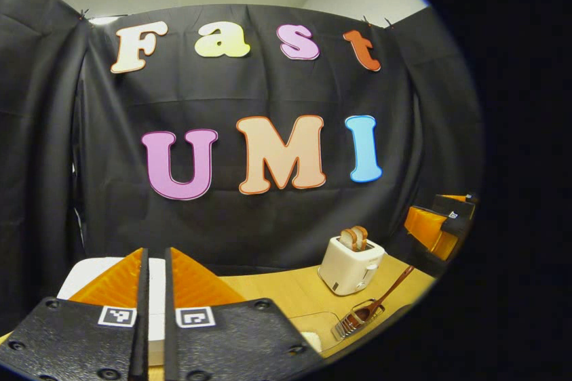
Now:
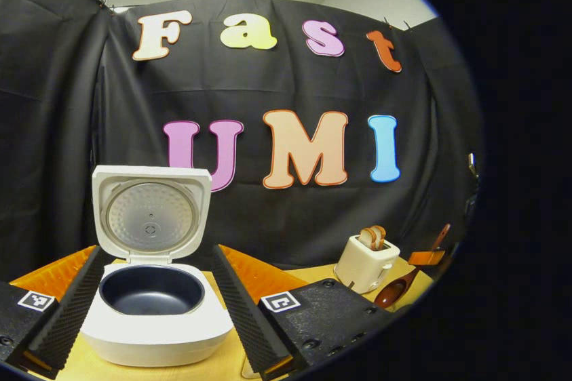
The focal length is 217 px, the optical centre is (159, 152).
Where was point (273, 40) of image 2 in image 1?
[247, 47]
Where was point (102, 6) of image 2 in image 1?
[81, 19]
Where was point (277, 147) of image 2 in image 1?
[251, 153]
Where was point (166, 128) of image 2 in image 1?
[144, 139]
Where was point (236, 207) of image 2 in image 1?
[216, 213]
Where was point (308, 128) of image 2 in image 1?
[282, 133]
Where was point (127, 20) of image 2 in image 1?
[105, 32]
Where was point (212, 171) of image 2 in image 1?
[189, 180]
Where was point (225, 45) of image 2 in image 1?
[199, 54]
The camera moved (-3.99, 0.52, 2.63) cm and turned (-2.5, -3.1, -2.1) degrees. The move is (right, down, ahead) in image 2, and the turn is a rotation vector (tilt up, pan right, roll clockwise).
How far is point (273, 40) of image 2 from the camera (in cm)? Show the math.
Match in image 1: (247, 47)
Lens distortion: too large to triangulate
Depth by eye ≈ 67.6 cm
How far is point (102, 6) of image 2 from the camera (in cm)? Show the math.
Match in image 1: (81, 19)
Lens distortion: too large to triangulate
Depth by eye ≈ 92.5 cm
